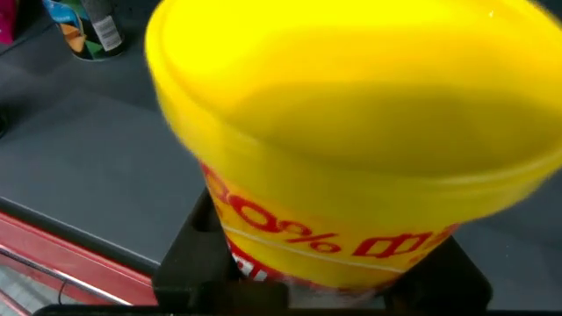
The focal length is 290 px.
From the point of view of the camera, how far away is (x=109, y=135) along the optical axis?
0.951ft

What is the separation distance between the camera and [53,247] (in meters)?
0.233

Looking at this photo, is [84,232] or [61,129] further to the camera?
[61,129]

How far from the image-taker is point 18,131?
28.1 centimetres

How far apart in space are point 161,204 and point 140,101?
13.8 centimetres

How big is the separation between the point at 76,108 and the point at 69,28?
92 millimetres

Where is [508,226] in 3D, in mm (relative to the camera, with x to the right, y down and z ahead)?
(209, 61, 270)

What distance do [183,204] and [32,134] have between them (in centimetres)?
17.5

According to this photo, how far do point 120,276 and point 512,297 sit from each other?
0.308 meters

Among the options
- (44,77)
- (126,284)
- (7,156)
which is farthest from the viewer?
(44,77)

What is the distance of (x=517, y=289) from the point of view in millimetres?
235

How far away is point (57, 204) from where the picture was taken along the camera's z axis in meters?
0.241

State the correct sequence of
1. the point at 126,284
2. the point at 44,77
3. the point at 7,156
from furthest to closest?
the point at 44,77 > the point at 7,156 > the point at 126,284

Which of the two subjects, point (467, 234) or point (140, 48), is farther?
point (140, 48)

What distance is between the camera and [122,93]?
327 mm

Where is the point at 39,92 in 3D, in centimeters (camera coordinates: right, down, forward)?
(-26.9, -7.5, 31.4)

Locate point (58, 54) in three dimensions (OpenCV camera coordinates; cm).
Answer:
(-27.9, -13.1, 35.3)

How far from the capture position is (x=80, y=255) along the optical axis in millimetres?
229

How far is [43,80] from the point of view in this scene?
0.326 m

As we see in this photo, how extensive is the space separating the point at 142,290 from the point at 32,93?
25.9cm

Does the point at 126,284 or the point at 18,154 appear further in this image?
the point at 18,154

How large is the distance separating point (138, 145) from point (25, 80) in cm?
17.0

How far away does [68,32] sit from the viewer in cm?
31.9
